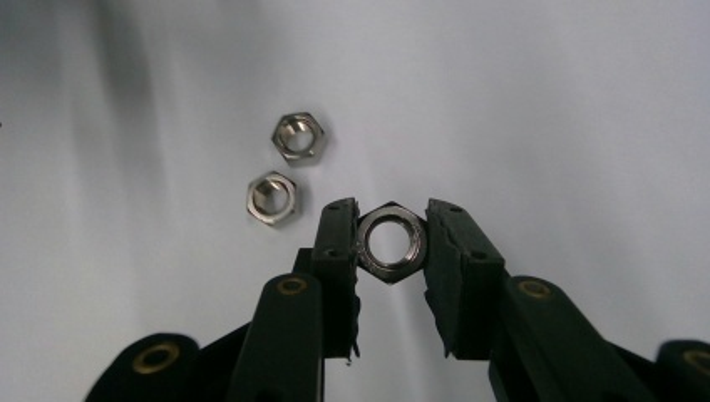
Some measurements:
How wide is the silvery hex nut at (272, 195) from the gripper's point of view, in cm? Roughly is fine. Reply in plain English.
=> Roughly 2 cm.
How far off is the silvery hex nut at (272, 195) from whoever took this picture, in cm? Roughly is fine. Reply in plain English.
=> Looks like 17 cm.
